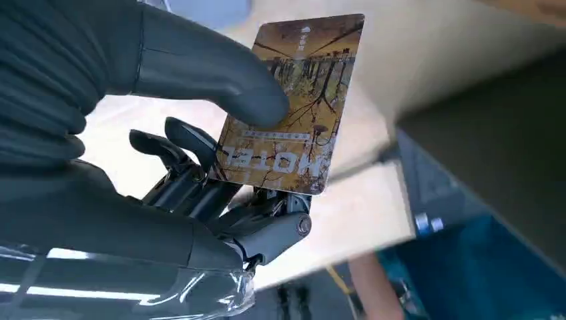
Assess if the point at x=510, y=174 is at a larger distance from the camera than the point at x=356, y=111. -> no
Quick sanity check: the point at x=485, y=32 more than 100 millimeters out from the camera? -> yes
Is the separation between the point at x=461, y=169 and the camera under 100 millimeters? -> no
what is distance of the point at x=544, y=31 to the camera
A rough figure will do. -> 270 millimeters
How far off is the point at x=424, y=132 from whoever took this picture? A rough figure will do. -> 280 millimeters
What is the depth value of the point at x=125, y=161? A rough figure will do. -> 296 millimeters
